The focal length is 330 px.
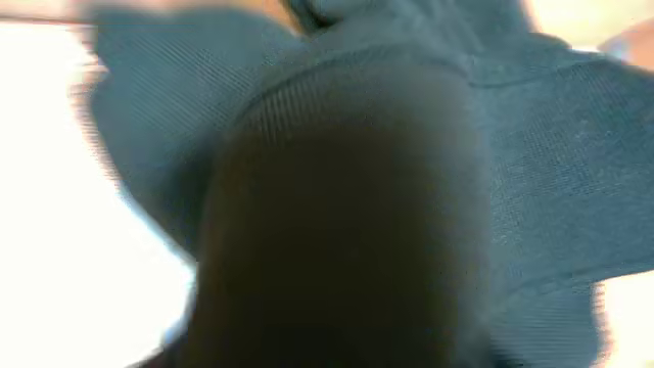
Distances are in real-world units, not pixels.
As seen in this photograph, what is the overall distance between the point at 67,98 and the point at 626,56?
0.64 meters

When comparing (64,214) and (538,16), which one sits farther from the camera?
(538,16)

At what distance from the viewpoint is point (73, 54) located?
0.27 metres

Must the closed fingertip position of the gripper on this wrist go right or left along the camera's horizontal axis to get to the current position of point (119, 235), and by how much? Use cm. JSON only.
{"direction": "left", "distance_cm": 16.3}

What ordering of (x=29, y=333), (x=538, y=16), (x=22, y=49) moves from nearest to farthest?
(x=29, y=333), (x=22, y=49), (x=538, y=16)

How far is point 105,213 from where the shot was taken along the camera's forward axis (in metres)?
0.26

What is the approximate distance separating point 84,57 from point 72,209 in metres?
0.13

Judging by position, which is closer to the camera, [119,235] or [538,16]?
[119,235]

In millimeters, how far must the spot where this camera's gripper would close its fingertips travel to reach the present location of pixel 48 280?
260

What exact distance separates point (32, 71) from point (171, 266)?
0.627ft

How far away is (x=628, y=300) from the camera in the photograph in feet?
1.26

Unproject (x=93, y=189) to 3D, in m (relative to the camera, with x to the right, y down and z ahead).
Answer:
(-0.184, 0.006, 0.262)

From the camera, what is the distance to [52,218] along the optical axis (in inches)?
9.94

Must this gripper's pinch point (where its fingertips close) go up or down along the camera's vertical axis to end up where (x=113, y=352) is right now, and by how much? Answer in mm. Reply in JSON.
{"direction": "down", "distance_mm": 95}

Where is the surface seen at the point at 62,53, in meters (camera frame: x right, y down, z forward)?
(-0.214, -0.106, 0.269)

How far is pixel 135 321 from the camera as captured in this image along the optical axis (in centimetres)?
25.8

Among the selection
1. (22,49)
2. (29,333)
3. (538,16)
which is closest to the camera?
(29,333)

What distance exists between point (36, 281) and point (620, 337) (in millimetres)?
576

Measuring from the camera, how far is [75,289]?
0.820 ft

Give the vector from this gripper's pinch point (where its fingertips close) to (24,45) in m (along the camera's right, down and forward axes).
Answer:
(-0.240, -0.145, 0.168)

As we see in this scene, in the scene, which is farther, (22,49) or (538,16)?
(538,16)

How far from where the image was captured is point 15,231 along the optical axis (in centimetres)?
24.6

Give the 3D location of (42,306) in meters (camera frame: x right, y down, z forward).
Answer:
(-0.209, 0.092, 0.244)

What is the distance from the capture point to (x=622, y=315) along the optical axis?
1.245 feet

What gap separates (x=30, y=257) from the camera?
0.806 ft

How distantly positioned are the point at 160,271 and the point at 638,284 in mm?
522

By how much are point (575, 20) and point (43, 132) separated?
547 millimetres
